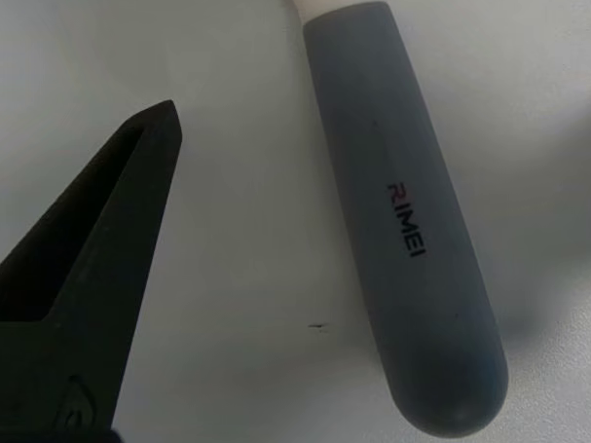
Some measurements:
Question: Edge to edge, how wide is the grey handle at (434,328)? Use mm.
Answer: 21 mm.

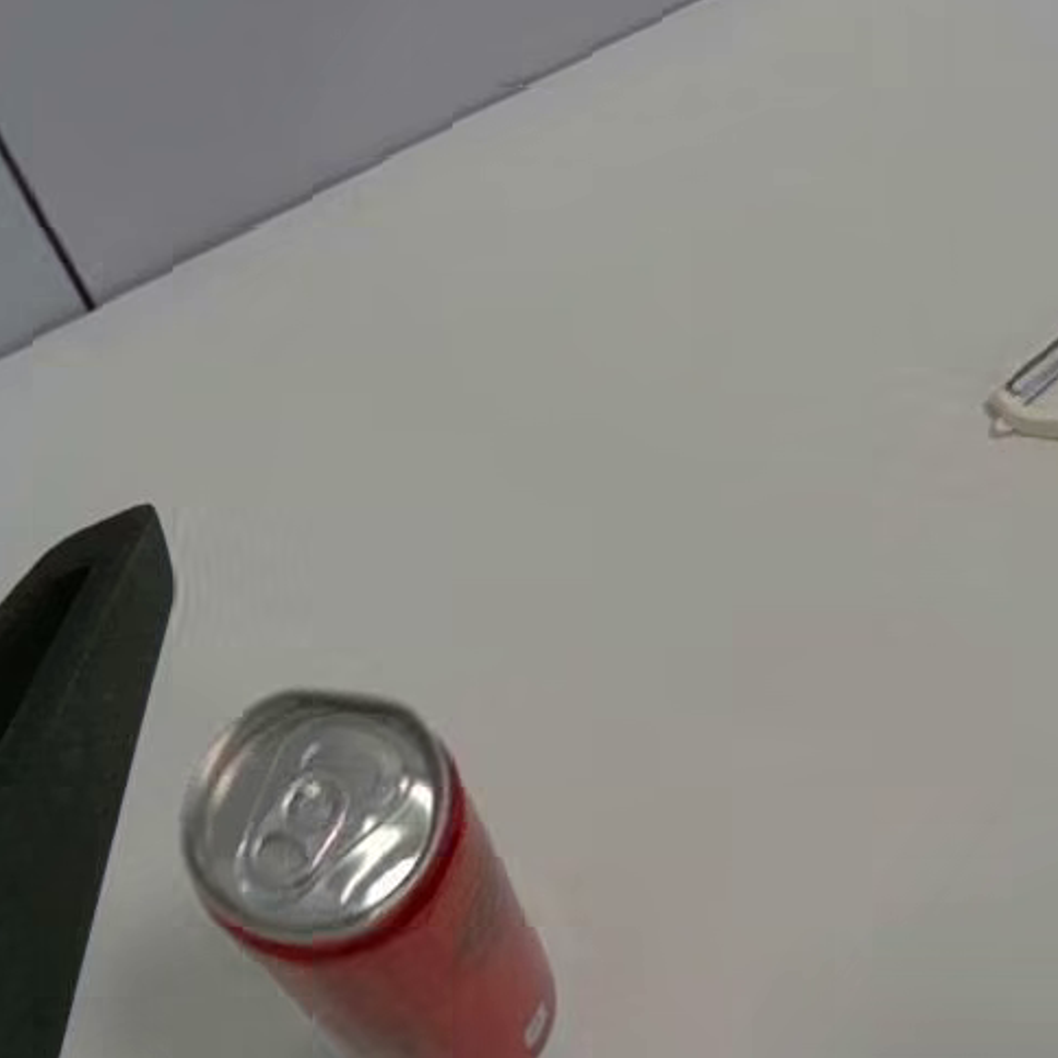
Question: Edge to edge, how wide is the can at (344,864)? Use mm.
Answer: 54 mm.

